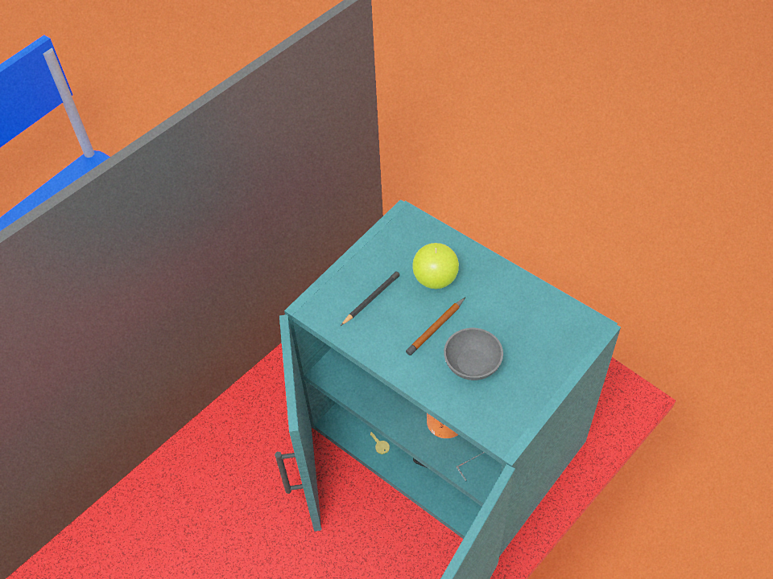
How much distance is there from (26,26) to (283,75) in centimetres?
244.4

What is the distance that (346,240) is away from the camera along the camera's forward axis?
215.0 centimetres

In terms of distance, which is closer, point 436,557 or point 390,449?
point 436,557

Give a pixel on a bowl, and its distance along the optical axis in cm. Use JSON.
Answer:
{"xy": [473, 353], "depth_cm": 143.1}

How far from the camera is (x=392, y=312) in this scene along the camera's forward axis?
4.878ft

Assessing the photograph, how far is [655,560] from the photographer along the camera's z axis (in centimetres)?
231.6

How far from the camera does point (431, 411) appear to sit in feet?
4.530

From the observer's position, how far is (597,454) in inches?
69.00

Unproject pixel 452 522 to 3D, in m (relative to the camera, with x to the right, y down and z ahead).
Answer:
(0.119, 0.419, 1.666)

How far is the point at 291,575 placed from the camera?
1.635m

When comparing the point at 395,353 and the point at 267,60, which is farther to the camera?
the point at 267,60

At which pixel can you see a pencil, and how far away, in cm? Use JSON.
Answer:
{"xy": [371, 297], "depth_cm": 149.4}

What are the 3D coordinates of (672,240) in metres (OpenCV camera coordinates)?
(0.900, -0.156, 2.919)

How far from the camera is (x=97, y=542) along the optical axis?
1682 millimetres

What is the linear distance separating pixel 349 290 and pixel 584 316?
0.379 metres

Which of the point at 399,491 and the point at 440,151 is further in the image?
the point at 440,151

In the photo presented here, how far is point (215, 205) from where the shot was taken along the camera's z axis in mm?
1713

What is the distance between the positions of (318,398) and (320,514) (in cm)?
21.2

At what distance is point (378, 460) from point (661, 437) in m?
1.086
